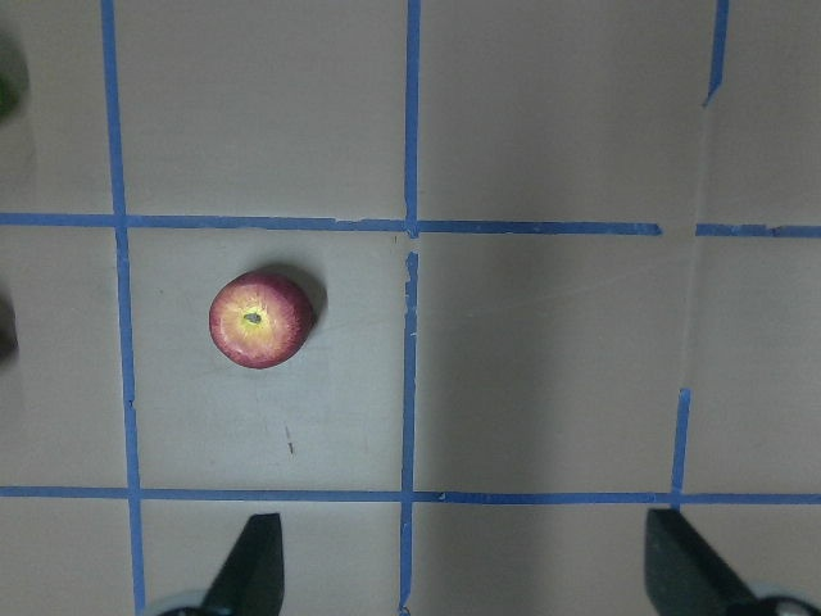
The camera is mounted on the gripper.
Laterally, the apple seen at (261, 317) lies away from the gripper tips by 0.128 m to the left.
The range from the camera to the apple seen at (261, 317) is 0.440 m.
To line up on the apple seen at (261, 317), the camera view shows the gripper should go up.
